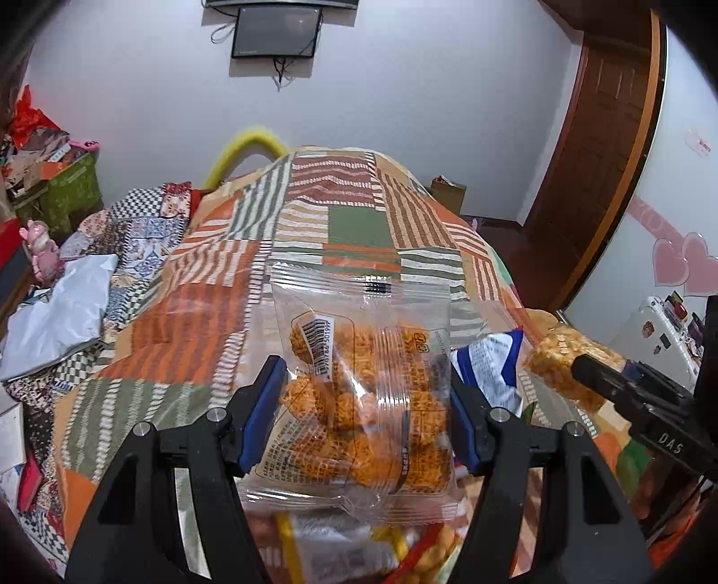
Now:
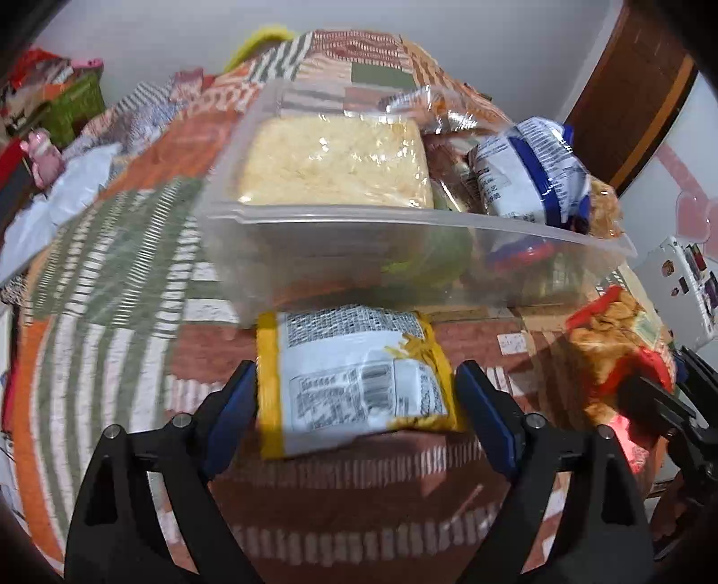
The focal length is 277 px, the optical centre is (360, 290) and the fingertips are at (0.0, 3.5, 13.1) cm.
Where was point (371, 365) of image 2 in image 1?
[352, 548]
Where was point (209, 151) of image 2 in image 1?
[208, 344]
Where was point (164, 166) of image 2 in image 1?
[169, 352]
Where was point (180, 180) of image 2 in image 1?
[191, 385]
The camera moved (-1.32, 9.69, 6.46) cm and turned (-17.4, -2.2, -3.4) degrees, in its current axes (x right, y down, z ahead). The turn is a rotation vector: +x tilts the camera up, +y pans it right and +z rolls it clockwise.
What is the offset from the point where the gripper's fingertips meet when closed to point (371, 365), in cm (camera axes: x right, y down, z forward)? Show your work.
Match in image 1: (352, 548)
Lens distortion: too large to triangulate
Depth ≈ 10.3 cm
Right of the camera = (x − centre x) × depth / focal length = (371 − 360) × 10.3 / 277 = 0.4 cm
Down from the camera = (y − centre y) × depth / focal length = (365 − 290) × 10.3 / 277 = 2.8 cm
From the fingertips = (right, down, depth) − fingertips = (0.4, 2.8, 10.3) − (0.0, 3.5, 13.1) = (0.4, -0.7, -2.8) cm
Is that point where the fingertips would close? maybe
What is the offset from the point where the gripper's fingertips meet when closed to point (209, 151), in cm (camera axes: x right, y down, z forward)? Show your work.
Match in image 1: (208, 344)
Lens distortion: too large to triangulate
Depth ≈ 20.8 cm
Right of the camera ≈ -14.2 cm
Down from the camera ≈ -13.0 cm
From the fingertips = (right, down, depth) − fingertips = (-14.2, -13.0, 20.8) − (0.0, 3.5, 13.1) = (-14.2, -16.5, 7.7) cm
Is that point where the fingertips would close? no
